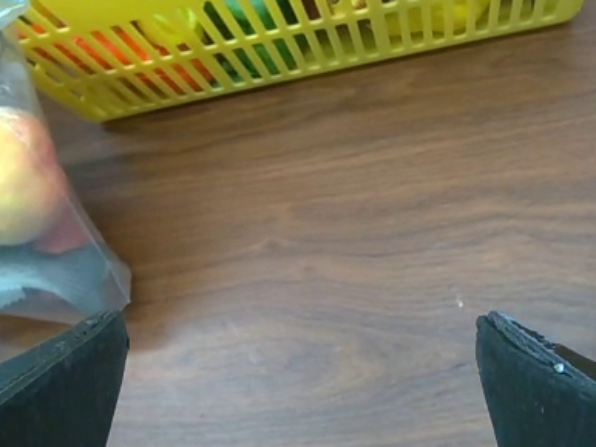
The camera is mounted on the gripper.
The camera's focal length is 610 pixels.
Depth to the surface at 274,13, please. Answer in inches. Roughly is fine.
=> ~15 inches
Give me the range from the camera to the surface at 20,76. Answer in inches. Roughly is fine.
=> ~14 inches
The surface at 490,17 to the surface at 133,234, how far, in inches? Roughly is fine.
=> ~12 inches
